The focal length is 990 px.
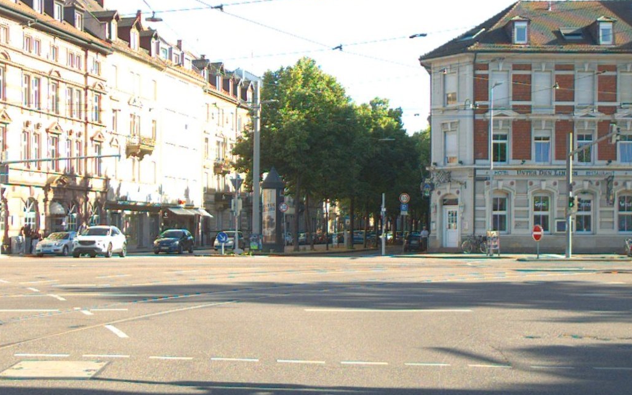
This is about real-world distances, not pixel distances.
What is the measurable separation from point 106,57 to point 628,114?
38667mm

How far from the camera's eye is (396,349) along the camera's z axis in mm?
11961

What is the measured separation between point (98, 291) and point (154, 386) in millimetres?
11502

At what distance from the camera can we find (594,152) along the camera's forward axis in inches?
2326

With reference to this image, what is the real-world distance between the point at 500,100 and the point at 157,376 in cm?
5148

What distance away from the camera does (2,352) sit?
10657 millimetres

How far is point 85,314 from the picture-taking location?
49.6 feet

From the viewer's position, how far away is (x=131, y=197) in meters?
77.8

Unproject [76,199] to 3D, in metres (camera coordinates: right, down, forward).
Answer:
(-17.32, 0.15, 71.21)

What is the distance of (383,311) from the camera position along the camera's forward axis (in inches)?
661

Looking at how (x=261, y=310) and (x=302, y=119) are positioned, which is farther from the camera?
(x=302, y=119)

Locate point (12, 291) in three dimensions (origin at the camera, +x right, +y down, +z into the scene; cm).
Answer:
(-622, 185, 2003)

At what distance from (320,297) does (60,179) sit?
170ft

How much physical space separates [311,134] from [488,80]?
15165 millimetres

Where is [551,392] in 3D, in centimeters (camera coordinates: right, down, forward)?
(214, 170, 914)

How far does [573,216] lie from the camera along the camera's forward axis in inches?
2313

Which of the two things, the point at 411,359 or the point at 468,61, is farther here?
the point at 468,61

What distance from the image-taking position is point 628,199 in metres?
59.6

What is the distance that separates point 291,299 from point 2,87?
47445 mm

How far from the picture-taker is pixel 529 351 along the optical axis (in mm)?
12047

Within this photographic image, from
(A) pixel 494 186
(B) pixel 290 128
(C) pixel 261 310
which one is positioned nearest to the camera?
(C) pixel 261 310

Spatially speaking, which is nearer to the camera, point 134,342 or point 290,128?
point 134,342

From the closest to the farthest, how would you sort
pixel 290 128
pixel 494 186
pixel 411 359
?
1. pixel 411 359
2. pixel 494 186
3. pixel 290 128
